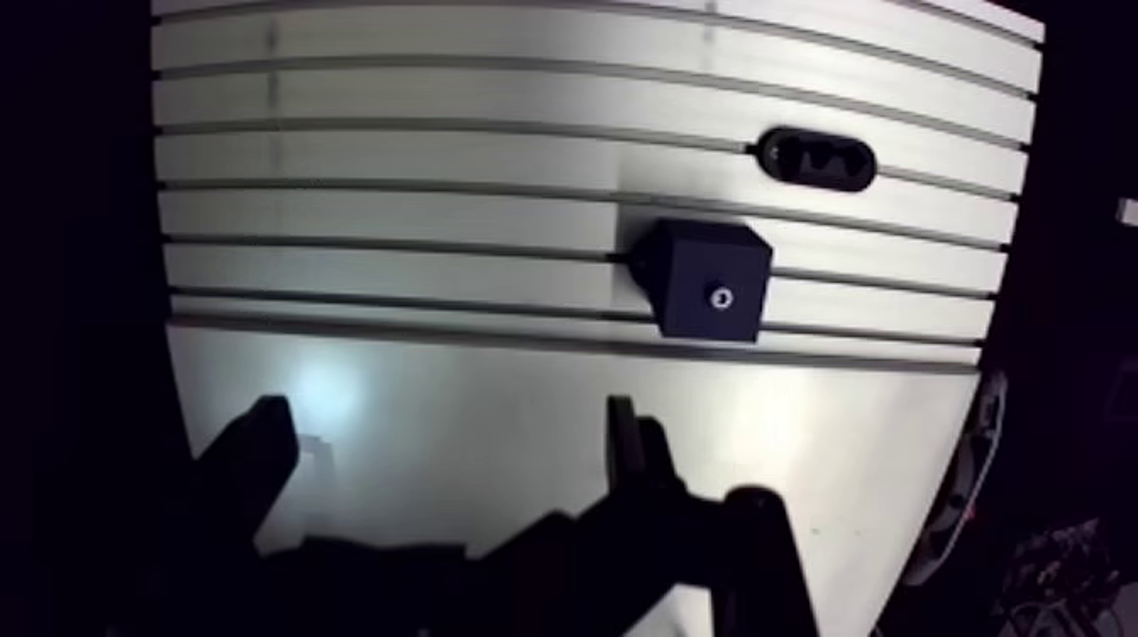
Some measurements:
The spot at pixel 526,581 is 431 mm above the table.
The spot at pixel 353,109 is 0 mm above the table.
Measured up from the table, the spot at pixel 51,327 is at 118 mm.
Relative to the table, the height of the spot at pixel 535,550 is 423 mm.
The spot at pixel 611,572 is 422 mm above the table.
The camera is 504 mm above the table.
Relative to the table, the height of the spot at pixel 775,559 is 423 mm.
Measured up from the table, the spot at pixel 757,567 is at 425 mm.
